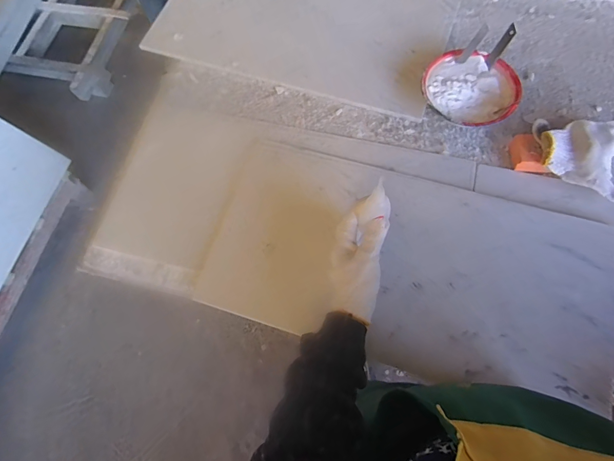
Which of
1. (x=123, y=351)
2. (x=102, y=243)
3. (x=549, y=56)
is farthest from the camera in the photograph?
(x=123, y=351)

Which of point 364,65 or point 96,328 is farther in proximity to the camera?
point 96,328

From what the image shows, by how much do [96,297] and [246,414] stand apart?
71.0 cm

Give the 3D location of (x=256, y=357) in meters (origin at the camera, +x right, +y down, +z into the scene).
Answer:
(-0.180, 0.455, 1.288)

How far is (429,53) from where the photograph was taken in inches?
27.26

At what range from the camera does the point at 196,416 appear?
1.273 meters

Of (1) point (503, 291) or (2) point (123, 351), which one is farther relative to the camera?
(2) point (123, 351)

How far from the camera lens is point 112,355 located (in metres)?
1.330

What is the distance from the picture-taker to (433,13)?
28.37 inches

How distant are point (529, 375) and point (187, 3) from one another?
93.5cm

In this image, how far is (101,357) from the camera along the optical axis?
1329 millimetres

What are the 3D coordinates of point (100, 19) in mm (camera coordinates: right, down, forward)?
(-945, -966, 1666)

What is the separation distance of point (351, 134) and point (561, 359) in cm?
48.0

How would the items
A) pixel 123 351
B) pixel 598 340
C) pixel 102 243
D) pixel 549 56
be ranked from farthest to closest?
pixel 123 351
pixel 549 56
pixel 102 243
pixel 598 340

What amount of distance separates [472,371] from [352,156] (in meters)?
0.390

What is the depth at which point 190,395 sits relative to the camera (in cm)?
129.7

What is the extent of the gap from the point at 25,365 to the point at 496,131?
169.3 centimetres

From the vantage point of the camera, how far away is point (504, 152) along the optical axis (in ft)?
2.063

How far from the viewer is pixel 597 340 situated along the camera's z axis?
19.62 inches

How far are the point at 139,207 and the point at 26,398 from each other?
1.171 m

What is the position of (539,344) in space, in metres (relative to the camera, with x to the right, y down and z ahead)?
(0.331, 0.161, 0.498)

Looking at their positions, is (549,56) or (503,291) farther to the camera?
(549,56)

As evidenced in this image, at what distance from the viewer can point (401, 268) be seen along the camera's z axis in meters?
0.550
